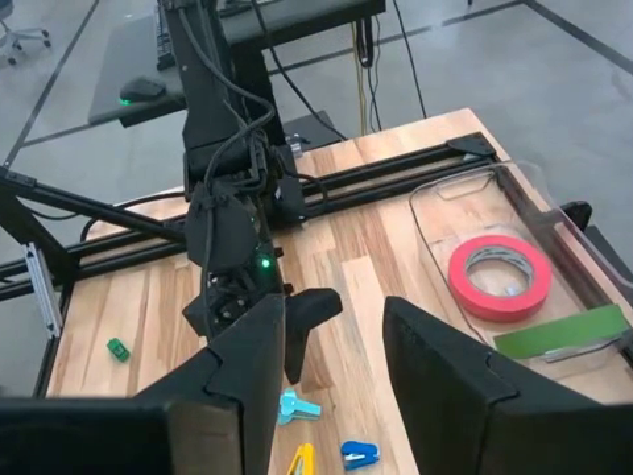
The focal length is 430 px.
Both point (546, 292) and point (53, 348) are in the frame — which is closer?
point (546, 292)

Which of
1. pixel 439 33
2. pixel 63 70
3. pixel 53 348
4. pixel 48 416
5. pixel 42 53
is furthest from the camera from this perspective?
pixel 42 53

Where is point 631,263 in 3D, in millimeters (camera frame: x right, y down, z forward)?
(1063, 87, 1492)

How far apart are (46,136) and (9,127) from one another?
515 mm

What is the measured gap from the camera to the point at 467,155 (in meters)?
0.721

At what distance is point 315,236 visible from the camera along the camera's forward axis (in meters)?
0.687

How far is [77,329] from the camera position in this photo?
0.651m

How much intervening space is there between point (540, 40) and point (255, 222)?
2778 millimetres

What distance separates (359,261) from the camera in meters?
0.638

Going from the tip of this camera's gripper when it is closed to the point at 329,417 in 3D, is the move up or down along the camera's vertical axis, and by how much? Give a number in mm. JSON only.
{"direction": "down", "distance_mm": 190}

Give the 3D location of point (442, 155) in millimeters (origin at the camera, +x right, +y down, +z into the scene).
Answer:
(212, -139, 734)

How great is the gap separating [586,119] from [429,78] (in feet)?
2.799

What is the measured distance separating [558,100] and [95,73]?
3.404 m

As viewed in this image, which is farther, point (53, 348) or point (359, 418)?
point (53, 348)

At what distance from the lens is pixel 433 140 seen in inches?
30.53

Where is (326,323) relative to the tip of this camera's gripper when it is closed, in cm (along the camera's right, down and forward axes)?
(0.8, 9.8, 46.9)

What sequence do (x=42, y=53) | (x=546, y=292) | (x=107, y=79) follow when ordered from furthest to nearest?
(x=42, y=53) > (x=107, y=79) > (x=546, y=292)

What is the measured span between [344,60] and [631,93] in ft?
5.143

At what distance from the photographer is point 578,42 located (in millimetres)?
2440

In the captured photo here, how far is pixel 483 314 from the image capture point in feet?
1.738

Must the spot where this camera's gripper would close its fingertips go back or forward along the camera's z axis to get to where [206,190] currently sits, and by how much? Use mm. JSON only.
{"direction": "forward", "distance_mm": 256}

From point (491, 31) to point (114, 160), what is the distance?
2.465m

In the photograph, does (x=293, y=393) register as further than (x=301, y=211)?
No

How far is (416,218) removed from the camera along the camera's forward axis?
671 millimetres

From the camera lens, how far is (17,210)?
1.967 ft

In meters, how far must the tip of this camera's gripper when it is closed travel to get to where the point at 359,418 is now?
0.425

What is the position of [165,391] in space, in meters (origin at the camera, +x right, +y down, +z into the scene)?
(-0.022, 0.022, 0.060)
